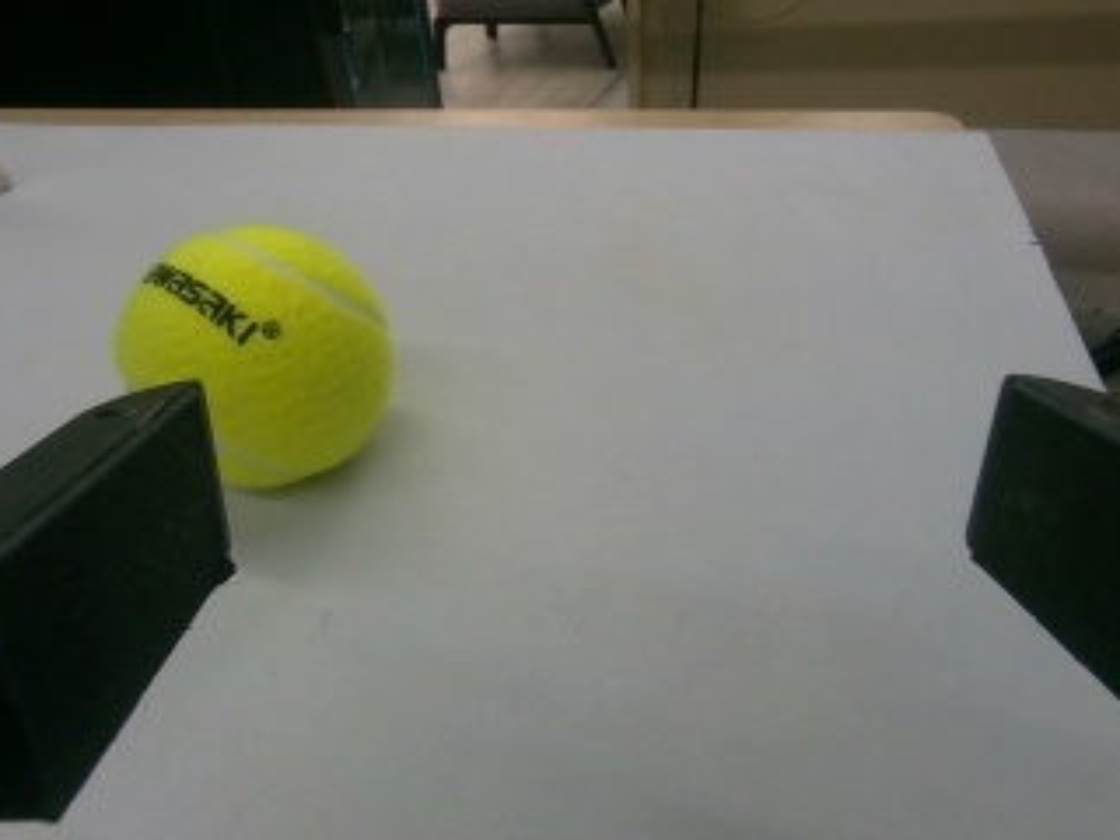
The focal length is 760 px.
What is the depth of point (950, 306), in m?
0.244
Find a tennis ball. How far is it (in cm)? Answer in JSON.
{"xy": [257, 320], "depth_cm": 16.7}
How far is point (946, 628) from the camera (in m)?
0.153
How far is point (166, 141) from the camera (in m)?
0.473
